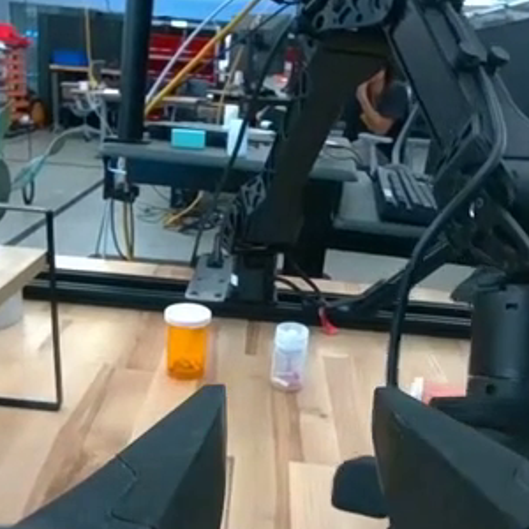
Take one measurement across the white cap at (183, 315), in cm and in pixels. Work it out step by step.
Actual size ≈ 4.4 cm
Edges: (164, 315), (210, 315)
Size in the image = 210 - 164 = 46 px
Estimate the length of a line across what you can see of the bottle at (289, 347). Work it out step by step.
Actual size ≈ 6.6 cm
Edges: (286, 390), (292, 324)
Size in the image = sqrt((292 - 286)^2 + (390 - 324)^2) = 66 px
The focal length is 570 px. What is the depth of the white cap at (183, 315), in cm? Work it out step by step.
Depth = focal length * actual size / size in the image = 570 * 4.4 / 46 = 54.5 cm
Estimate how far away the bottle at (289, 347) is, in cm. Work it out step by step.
Depth = focal length * actual size / size in the image = 570 * 6.6 / 66 = 57.0 cm
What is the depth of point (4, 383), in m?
0.528
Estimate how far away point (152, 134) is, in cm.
107.3
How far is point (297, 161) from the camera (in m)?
0.588
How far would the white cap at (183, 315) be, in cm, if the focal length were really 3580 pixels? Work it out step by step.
Depth = focal length * actual size / size in the image = 3580 * 4.4 / 46 = 342.4 cm
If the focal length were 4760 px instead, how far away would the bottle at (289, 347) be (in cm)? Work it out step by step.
Depth = focal length * actual size / size in the image = 4760 * 6.6 / 66 = 476.0 cm
